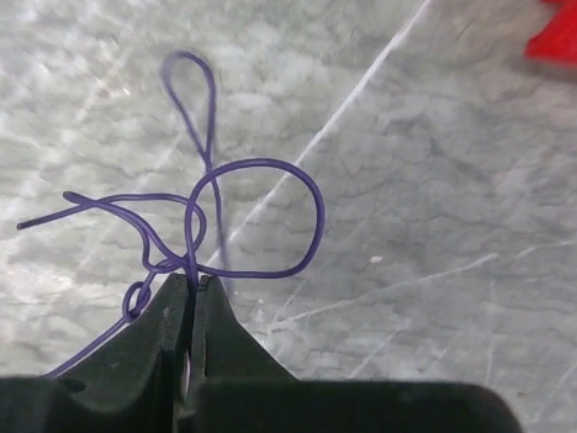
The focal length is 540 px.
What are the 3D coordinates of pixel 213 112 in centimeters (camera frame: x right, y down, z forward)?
(-2.8, -3.9, 19.8)

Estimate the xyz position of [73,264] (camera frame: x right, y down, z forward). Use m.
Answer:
(-0.085, 0.019, 0.201)

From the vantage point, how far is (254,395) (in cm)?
3.2

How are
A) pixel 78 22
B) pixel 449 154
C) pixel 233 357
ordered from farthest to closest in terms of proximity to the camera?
pixel 449 154 > pixel 78 22 > pixel 233 357

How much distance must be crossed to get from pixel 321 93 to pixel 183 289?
10.5 centimetres

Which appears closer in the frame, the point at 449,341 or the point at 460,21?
the point at 460,21

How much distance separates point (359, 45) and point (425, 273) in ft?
0.30

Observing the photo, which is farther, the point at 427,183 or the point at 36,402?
the point at 427,183

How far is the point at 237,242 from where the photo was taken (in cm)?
20.8

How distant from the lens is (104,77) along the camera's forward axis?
191mm

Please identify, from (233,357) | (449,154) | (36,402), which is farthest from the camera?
(449,154)

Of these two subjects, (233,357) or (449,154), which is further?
(449,154)

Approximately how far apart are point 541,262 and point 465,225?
0.04 m

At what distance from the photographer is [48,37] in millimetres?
185

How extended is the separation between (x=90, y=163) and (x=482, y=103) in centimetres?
14.9

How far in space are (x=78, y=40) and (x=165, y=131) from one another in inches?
1.81

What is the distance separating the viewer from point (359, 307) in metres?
0.22

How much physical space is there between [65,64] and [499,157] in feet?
0.55

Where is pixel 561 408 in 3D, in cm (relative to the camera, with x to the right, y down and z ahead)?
(11.2, 8.0, 23.8)

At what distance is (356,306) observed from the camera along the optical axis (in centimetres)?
21.8

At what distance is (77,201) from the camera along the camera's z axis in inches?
7.77

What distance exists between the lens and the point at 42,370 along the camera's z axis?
208mm

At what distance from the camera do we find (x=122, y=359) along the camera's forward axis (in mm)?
82
